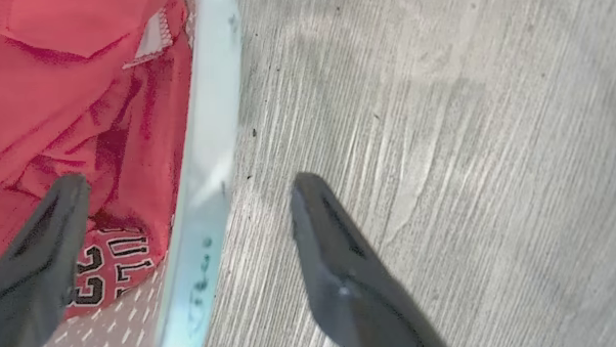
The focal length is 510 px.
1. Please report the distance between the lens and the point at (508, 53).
The distance from the camera to the point at (508, 53) comes out to 30.3 centimetres.
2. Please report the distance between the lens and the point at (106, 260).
The distance from the camera to the point at (106, 260) comes out to 22.3 centimetres.
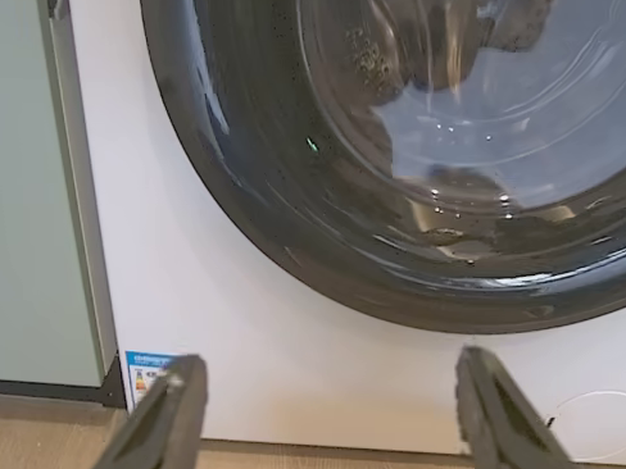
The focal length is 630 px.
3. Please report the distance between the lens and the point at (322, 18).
The distance from the camera to the point at (322, 18) comes out to 44.9 centimetres.
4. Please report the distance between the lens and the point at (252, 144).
The distance from the camera to the point at (252, 144) comes out to 46.8 centimetres.
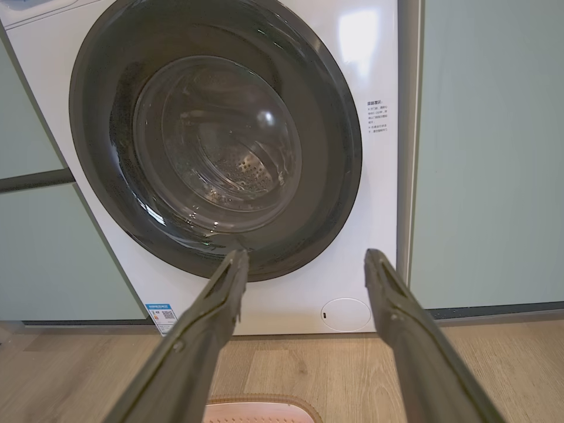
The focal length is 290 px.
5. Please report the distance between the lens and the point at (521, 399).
The distance from the camera to the point at (521, 399) comes out to 50.0 centimetres.
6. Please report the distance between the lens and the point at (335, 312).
The distance from the camera to the point at (335, 312) comes out to 65.8 centimetres.
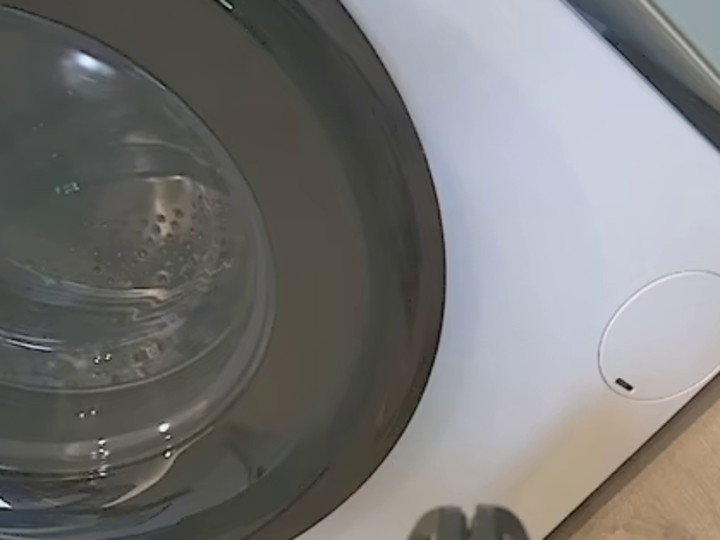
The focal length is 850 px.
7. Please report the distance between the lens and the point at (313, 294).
The distance from the camera to the point at (313, 294) comes out to 53.2 centimetres.
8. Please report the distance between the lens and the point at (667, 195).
The distance from the camera to the point at (667, 195) comes out to 55.1 centimetres.
